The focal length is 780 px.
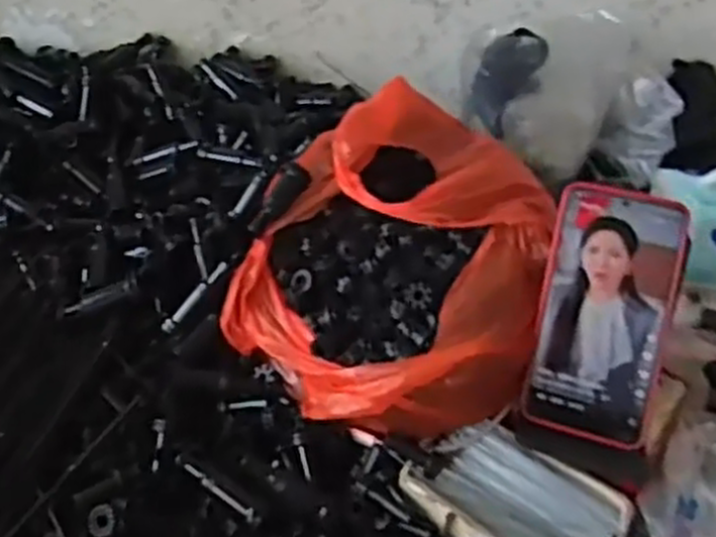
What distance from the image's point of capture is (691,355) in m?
0.736

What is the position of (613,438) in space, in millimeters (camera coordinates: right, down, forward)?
(161, 106, 579)

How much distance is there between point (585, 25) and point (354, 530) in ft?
1.603

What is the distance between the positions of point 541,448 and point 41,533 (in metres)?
0.336

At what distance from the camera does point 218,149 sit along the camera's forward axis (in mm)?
683

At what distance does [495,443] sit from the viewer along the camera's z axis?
594mm

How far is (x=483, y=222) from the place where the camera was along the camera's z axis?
0.580m

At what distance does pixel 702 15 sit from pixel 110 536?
29.83 inches

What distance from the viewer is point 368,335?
0.571 m

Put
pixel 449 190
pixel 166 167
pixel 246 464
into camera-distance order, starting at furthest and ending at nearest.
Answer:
1. pixel 166 167
2. pixel 449 190
3. pixel 246 464

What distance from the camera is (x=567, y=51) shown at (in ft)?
2.442

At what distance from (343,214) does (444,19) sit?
1.045ft

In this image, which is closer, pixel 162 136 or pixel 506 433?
pixel 506 433

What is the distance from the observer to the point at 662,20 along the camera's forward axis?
0.847 metres

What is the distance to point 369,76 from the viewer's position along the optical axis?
2.856ft

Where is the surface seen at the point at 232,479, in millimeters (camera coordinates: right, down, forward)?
(-85, 134, 528)

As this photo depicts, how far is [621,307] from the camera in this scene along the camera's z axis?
56.5cm

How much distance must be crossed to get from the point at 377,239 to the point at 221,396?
0.164m

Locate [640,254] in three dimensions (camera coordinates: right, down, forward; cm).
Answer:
(18.1, -1.4, 56.3)

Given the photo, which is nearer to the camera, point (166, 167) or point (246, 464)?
point (246, 464)

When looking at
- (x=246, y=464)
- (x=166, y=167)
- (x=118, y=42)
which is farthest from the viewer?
(x=118, y=42)

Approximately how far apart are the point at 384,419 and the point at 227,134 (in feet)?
0.982

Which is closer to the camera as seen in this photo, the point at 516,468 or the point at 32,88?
the point at 516,468
